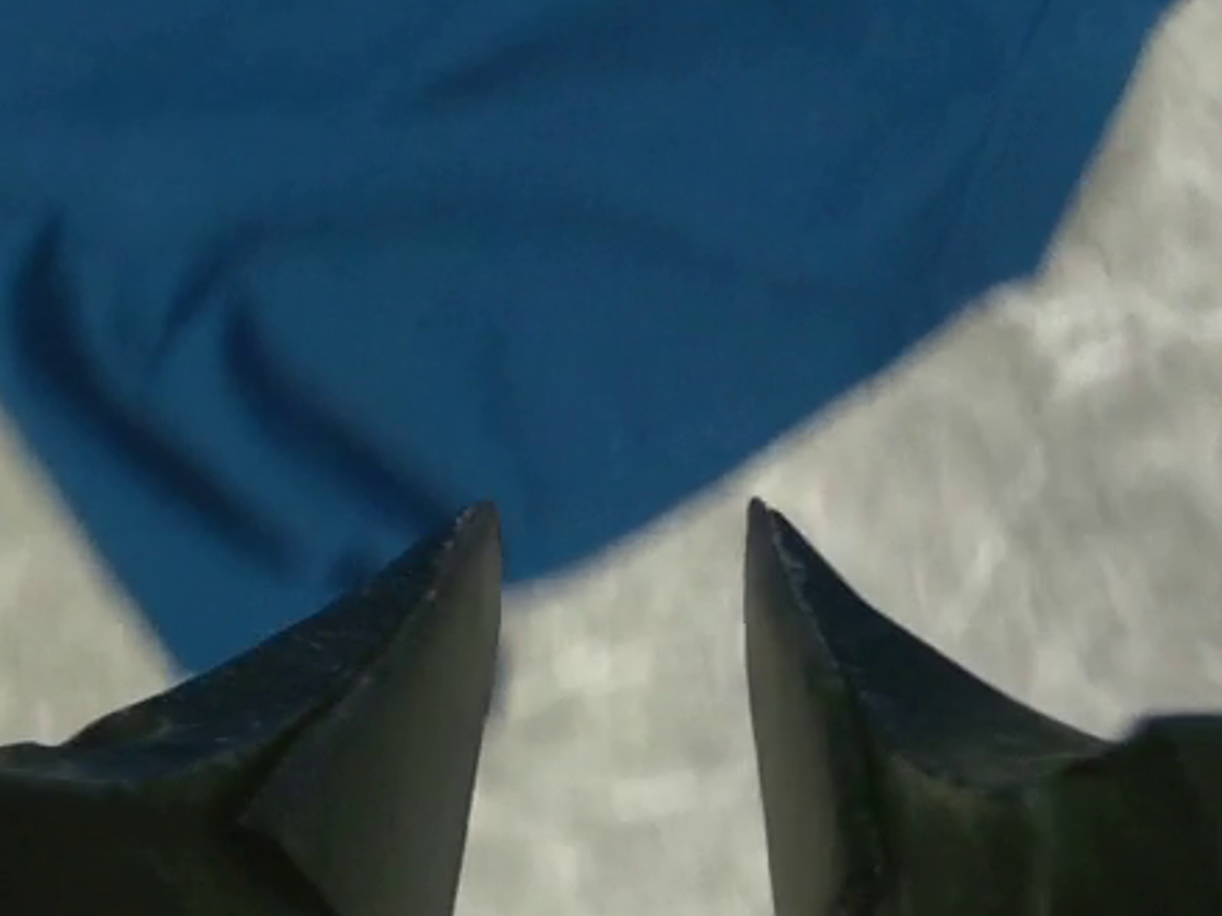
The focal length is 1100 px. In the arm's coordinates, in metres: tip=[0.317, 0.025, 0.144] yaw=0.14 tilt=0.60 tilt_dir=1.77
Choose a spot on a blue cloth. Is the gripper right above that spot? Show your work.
Blue cloth: at (396, 129)
Where the gripper would land: (666, 320)
Error right in the picture ≈ -0.068 m
Error up in the picture ≈ 0.048 m
Picture right, in the arm's axes = (cos(yaw), sin(yaw)) = (cos(0.14), sin(0.14)) = (0.990, 0.140)
Picture up, in the arm's axes = (-sin(yaw), cos(yaw)) = (-0.140, 0.990)
Move = error right * picture right + error up * picture up = -0.068 * (0.990, 0.140) + 0.048 * (-0.140, 0.990) = (-0.074, 0.038) m
Goal = tip + move = (0.317, 0.025) + (-0.074, 0.038) = (0.243, 0.063) m
Length of the move = sqrt((-0.074)^2 + 0.038^2) = 0.083 m
Lined up (within 0.02 m)? 0.083 >= 0.02, so no
